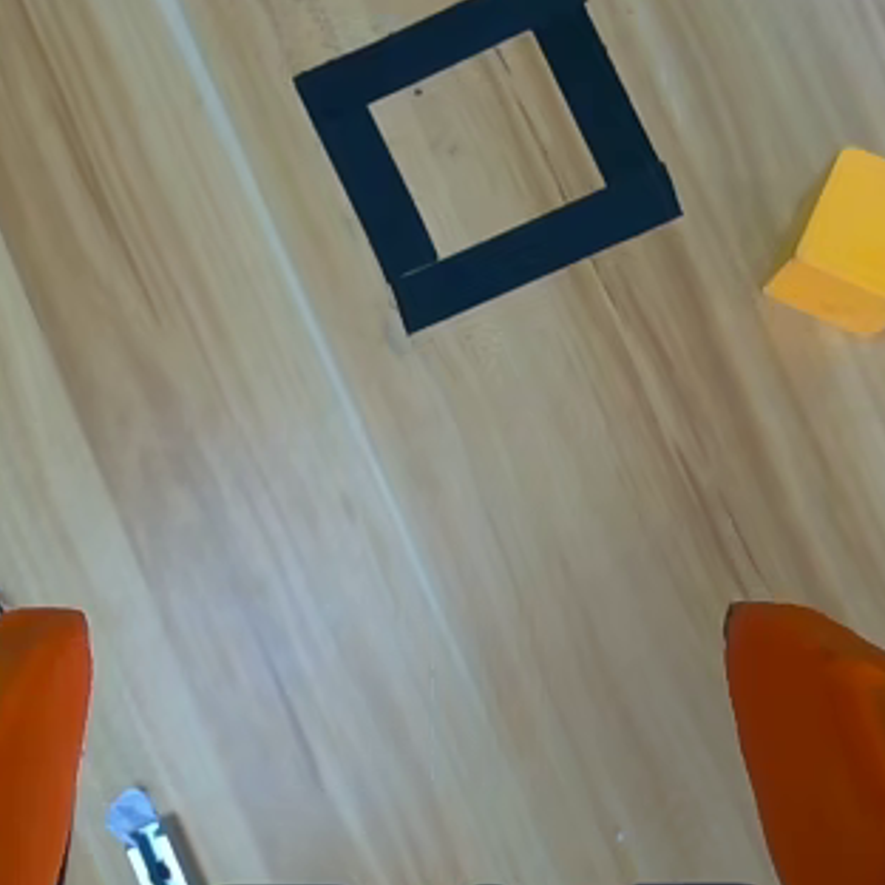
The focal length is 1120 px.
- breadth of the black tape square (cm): 10.1
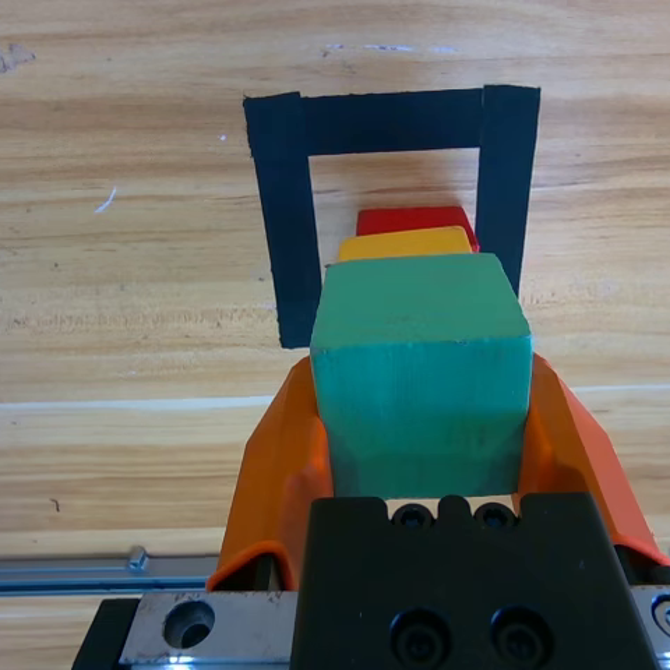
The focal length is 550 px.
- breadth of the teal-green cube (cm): 4.2
